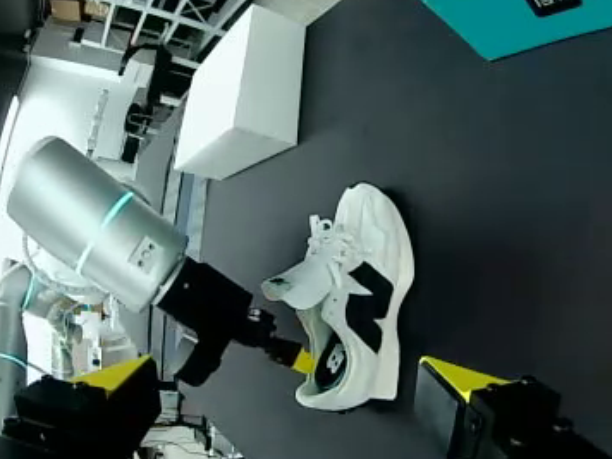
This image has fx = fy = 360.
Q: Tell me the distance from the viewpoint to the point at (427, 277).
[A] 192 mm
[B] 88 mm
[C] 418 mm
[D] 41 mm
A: [C] 418 mm
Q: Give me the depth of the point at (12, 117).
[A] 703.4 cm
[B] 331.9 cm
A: [B] 331.9 cm
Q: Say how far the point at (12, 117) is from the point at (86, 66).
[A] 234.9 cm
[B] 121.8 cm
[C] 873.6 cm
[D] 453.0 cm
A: [B] 121.8 cm
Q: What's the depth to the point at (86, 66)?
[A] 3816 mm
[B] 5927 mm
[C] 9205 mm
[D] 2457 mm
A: [A] 3816 mm
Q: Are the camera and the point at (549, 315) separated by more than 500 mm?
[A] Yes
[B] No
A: [B] No
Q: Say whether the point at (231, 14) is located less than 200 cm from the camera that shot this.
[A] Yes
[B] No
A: [B] No
